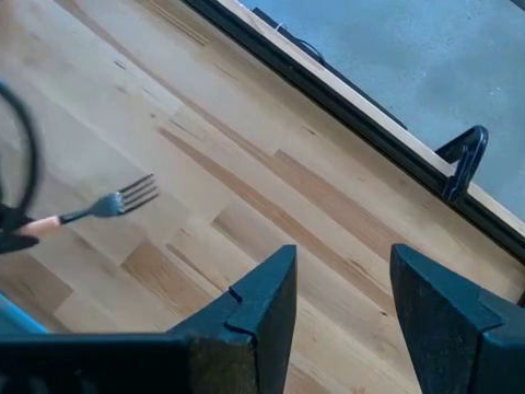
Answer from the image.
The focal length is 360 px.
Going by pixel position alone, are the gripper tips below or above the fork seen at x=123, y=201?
Below.
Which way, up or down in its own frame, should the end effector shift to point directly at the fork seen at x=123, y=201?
Down.
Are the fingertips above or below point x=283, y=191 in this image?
Below.
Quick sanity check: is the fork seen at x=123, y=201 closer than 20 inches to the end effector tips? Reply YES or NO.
YES.
